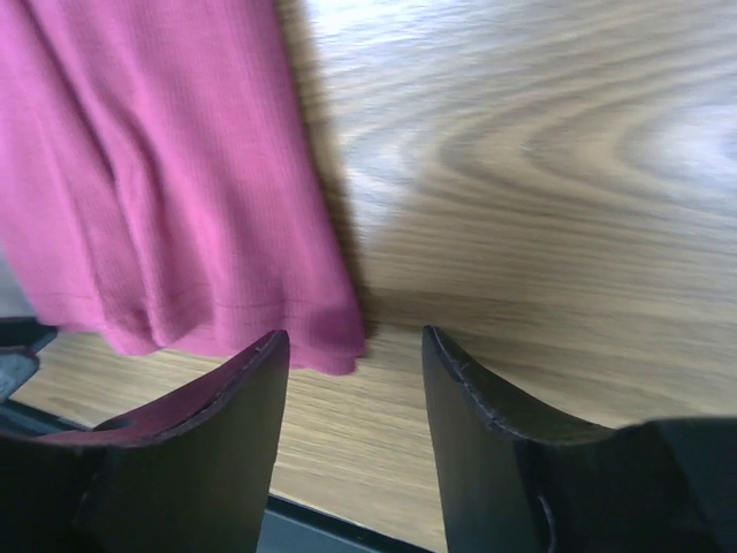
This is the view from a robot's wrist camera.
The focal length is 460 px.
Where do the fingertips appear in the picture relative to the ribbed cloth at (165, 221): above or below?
Below.

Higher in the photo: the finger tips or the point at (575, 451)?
The finger tips.

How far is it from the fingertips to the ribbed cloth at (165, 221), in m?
0.082 metres.

